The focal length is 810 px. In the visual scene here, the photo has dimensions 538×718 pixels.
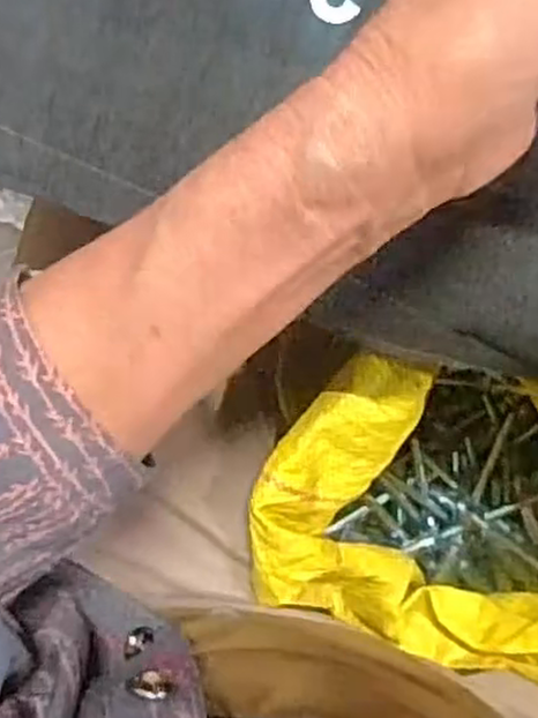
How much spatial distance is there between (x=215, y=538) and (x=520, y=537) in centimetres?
25.3

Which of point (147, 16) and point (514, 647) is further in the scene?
point (514, 647)

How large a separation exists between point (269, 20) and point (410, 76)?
0.12 meters

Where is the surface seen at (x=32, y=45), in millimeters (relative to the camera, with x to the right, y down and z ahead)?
(-88, -117, 289)

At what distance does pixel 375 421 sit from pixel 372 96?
0.676 ft

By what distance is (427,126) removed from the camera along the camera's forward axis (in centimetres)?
19.2

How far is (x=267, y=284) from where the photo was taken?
8.74 inches

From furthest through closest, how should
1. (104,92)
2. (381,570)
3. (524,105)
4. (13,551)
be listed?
1. (381,570)
2. (104,92)
3. (13,551)
4. (524,105)

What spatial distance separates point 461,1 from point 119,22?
151 millimetres

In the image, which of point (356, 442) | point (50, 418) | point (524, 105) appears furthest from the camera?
point (356, 442)

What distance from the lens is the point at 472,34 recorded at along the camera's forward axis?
0.18 meters

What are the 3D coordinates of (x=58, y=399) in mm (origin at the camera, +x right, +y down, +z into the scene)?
(-59, 11, 224)

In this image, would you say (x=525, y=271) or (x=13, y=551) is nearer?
(x=13, y=551)

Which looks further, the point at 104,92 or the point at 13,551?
the point at 104,92

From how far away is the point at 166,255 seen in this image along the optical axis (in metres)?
0.21

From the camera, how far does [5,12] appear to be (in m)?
0.29

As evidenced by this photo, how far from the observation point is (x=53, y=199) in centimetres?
29.4

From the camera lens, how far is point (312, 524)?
401mm

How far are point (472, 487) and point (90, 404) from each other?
370mm

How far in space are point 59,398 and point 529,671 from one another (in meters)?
0.32

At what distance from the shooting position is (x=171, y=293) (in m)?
0.22

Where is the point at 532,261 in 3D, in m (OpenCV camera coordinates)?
(0.093, -0.035, 0.293)

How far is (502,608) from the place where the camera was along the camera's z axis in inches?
18.84
